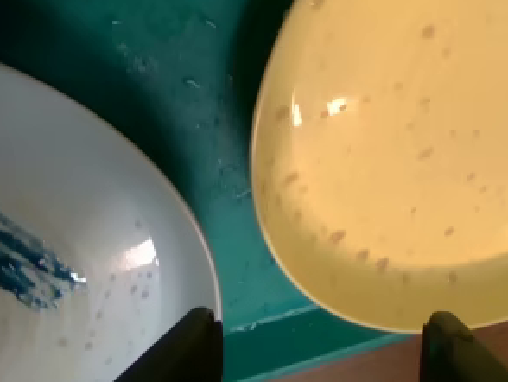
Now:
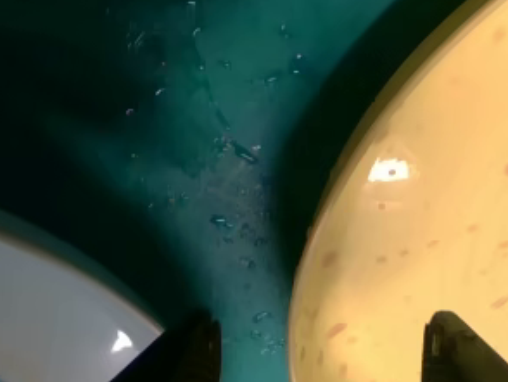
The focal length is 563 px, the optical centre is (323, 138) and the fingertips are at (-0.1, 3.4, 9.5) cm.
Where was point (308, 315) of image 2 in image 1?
[266, 166]
